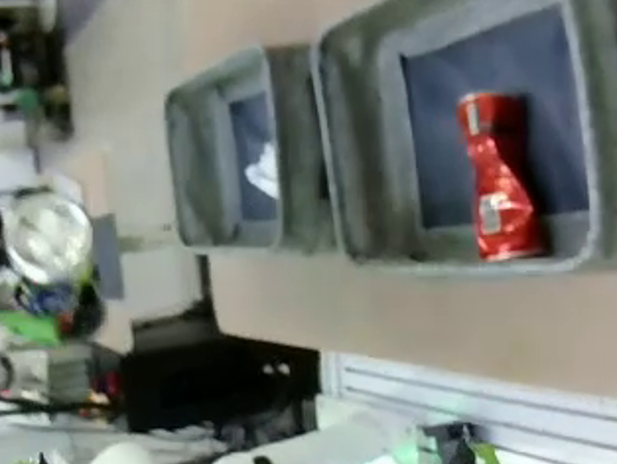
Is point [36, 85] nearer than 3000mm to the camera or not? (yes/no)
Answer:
No.
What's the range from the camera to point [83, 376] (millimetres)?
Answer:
2197mm.
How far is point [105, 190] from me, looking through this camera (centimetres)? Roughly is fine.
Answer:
198cm.
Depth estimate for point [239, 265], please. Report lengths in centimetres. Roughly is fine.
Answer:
101cm.
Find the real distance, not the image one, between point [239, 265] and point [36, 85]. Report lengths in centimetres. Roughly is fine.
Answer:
466cm.
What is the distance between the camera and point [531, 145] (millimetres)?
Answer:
553mm.
